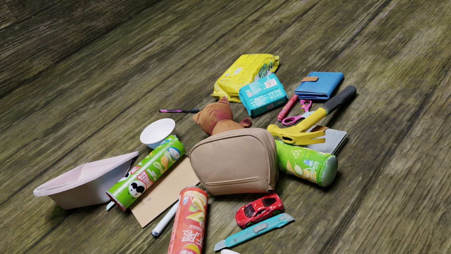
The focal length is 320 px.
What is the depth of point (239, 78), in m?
1.10
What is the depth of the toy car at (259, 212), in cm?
69.0
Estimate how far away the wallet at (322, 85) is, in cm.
95.6
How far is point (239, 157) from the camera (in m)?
0.69
